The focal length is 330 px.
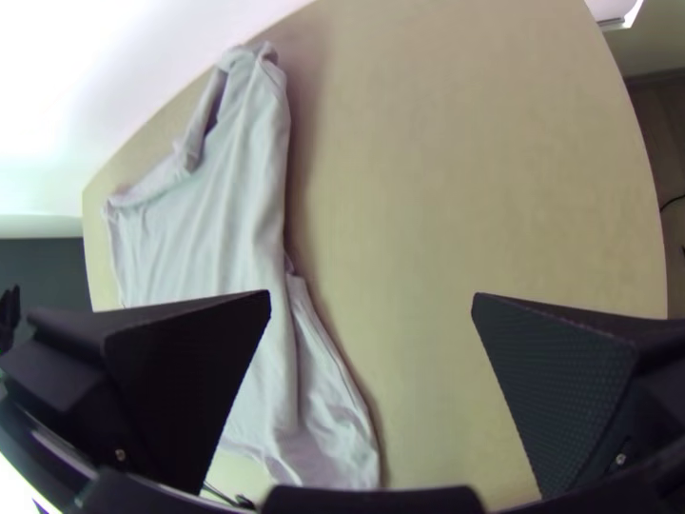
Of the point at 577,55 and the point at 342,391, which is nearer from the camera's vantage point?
the point at 577,55

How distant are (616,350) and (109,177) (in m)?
0.861

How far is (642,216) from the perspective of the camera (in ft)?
0.559

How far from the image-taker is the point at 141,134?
519 millimetres

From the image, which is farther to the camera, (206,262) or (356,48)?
(206,262)

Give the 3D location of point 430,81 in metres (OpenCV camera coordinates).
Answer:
(0.075, -0.151, 0.246)

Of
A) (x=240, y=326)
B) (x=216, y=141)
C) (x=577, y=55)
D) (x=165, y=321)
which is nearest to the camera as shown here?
(x=165, y=321)

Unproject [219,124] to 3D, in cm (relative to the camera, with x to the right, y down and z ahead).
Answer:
(-16.8, -17.1, 38.7)

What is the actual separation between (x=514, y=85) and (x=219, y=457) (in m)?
0.690

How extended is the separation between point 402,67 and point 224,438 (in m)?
0.582

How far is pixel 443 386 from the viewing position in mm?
271

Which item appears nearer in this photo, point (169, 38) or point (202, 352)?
point (202, 352)

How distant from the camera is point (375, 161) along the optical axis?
0.922 feet

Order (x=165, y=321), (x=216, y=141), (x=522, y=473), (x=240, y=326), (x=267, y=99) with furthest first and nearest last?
(x=216, y=141)
(x=267, y=99)
(x=522, y=473)
(x=240, y=326)
(x=165, y=321)

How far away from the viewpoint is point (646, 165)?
162 millimetres

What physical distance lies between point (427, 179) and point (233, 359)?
0.727 feet

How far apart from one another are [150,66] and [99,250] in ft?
1.774

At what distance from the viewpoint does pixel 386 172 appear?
0.277m

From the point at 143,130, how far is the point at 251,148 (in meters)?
0.343

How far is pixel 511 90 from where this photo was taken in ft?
0.697

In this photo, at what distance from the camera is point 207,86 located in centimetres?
39.9

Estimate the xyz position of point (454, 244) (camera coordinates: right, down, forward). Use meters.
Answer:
(0.090, -0.009, 0.254)

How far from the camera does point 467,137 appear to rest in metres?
0.237
